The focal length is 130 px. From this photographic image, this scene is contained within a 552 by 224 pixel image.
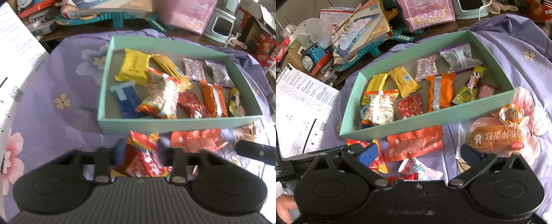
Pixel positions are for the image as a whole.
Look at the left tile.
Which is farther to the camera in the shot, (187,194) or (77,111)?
(77,111)

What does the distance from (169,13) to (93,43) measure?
0.313 metres

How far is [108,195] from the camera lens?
4.9 cm

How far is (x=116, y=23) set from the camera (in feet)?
1.322

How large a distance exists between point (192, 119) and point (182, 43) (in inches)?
9.66

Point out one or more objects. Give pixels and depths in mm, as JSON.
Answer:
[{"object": "purple flowered cloth", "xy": [50, 95], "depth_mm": 243}, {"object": "mint green box", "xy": [173, 124], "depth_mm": 197}]

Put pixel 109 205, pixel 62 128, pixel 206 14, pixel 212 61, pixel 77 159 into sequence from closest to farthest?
1. pixel 109 205
2. pixel 77 159
3. pixel 62 128
4. pixel 212 61
5. pixel 206 14

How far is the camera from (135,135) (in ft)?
0.540

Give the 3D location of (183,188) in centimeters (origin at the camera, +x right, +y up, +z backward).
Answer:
(2.2, -3.8, -5.3)

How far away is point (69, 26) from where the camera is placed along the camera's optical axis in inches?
16.09

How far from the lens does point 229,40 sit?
0.508 meters

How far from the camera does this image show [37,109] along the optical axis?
22.5cm

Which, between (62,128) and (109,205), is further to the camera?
(62,128)

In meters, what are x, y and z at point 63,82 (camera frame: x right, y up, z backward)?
(-0.175, 0.068, -0.265)

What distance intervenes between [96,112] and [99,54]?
187 mm

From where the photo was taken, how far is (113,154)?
0.096m

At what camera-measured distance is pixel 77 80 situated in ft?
0.897

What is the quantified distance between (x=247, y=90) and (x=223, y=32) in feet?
1.288
